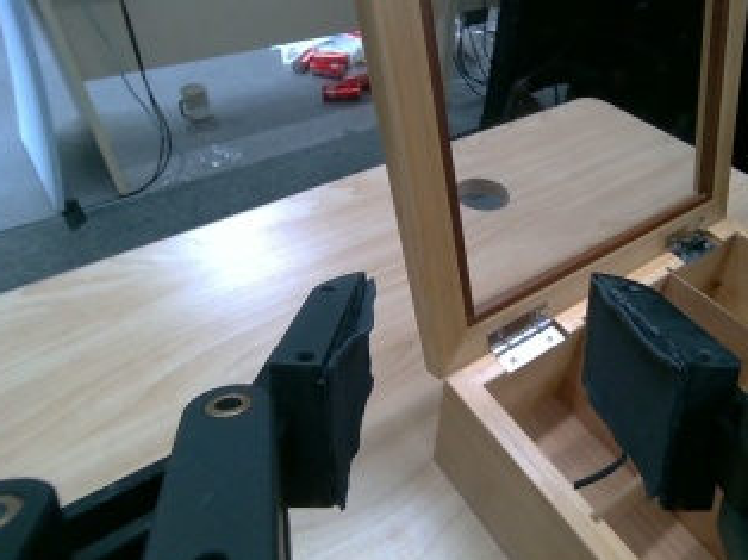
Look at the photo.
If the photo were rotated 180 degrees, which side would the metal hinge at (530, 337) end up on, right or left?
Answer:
left
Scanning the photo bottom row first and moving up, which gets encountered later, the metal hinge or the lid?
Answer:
the lid
